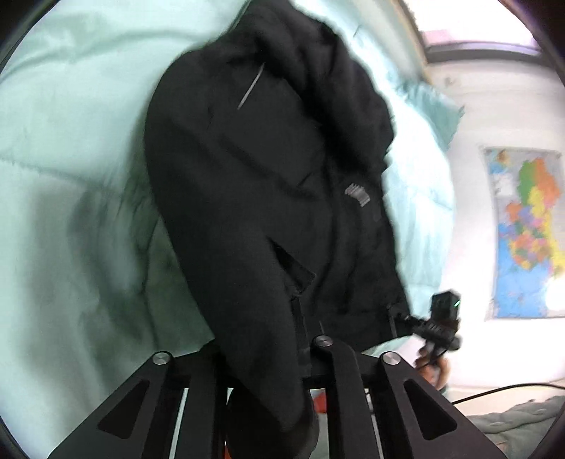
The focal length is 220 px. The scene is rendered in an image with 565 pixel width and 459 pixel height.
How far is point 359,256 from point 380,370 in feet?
0.722

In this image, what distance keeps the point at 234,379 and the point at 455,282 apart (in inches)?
38.67

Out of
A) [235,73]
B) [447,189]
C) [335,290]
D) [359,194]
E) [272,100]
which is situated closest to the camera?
[235,73]

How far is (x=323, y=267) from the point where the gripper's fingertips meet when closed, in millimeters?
95

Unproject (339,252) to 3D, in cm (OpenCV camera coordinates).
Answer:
(6.4, 1.2, 22.7)

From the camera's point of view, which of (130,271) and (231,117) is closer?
(130,271)

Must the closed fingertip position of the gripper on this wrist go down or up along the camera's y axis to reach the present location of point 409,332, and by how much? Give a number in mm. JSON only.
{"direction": "down", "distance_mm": 127}

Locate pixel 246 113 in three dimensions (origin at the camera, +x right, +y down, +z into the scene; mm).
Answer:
(-30, -114, 170)

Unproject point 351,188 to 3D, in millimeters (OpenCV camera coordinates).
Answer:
(107, -78, 305)

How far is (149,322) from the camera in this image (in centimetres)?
11.4

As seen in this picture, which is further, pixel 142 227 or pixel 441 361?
pixel 441 361

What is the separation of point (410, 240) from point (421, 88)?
29.19 inches

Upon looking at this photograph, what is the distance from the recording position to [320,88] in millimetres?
198

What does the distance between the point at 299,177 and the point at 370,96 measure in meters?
0.163

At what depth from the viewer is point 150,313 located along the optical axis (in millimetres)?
115

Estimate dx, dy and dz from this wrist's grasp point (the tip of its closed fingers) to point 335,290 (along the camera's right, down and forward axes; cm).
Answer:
(6.4, 2.3, 10.8)

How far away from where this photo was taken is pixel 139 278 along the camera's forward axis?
112 mm

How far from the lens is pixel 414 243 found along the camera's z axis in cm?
57.4

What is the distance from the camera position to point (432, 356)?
29.3cm

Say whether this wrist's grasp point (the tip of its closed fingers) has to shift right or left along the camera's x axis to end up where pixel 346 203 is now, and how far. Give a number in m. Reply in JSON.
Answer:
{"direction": "right", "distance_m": 0.089}

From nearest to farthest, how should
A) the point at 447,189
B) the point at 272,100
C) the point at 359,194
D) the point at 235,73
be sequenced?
the point at 235,73 < the point at 272,100 < the point at 359,194 < the point at 447,189

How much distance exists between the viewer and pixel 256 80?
177mm

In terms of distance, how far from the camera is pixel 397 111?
62.6 cm

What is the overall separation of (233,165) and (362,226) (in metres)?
0.206

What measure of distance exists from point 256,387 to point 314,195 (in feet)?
0.596

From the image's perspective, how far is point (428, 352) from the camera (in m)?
0.303

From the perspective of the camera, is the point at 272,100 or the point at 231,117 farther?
the point at 272,100
